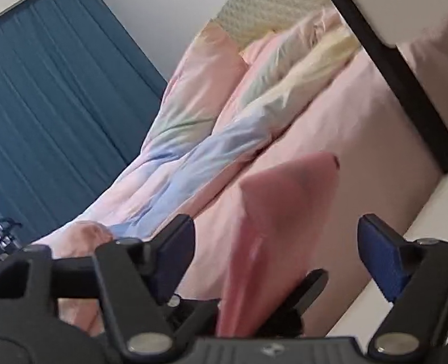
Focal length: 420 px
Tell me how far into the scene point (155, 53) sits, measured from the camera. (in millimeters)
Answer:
2992 mm
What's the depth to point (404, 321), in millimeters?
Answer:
63 mm
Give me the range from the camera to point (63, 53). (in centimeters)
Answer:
295.9 cm
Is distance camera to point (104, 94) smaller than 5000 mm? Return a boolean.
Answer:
true
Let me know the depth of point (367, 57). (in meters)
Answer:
0.614 m
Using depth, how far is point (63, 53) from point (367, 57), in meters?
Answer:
2.864 m
